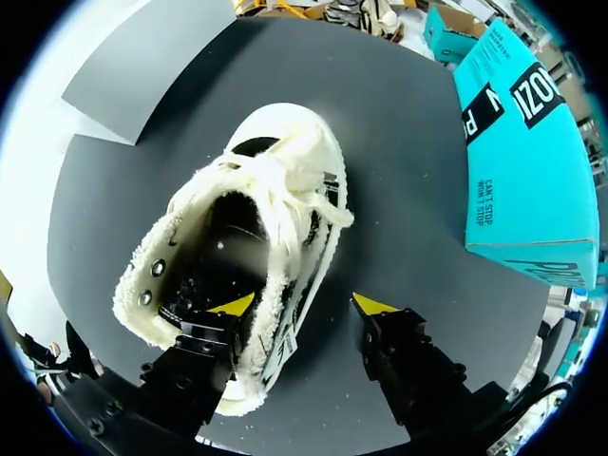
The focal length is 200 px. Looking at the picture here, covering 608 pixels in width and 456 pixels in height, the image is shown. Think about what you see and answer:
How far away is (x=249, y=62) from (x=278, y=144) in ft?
0.64

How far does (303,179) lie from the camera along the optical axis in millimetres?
91

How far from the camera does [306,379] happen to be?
0.494 ft

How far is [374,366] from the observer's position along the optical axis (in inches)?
2.72

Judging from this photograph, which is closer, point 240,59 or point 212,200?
point 212,200

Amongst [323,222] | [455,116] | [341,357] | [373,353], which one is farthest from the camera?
[455,116]

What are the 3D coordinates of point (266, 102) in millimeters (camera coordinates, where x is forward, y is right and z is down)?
(175, -39, -126)

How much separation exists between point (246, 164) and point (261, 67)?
0.19 meters

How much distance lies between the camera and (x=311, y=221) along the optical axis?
0.315 feet

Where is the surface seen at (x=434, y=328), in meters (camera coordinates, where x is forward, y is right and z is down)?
(0.154, 0.132, 0.104)

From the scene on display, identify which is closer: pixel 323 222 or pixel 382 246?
pixel 323 222

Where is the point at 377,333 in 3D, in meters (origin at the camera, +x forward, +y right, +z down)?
(0.072, 0.031, 0.046)

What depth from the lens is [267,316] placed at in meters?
0.07

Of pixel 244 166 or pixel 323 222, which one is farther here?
pixel 323 222

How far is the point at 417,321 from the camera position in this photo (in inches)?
2.92

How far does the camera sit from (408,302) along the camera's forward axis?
0.16m

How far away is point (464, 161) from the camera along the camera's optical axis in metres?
0.17

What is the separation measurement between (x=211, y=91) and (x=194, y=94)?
0.083ft

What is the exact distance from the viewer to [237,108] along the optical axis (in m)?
0.17

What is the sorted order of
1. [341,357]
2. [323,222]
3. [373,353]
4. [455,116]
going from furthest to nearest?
[455,116]
[341,357]
[323,222]
[373,353]

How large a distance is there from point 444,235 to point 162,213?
0.914 feet

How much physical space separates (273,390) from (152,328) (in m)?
0.15

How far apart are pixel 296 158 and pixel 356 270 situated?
0.353 feet
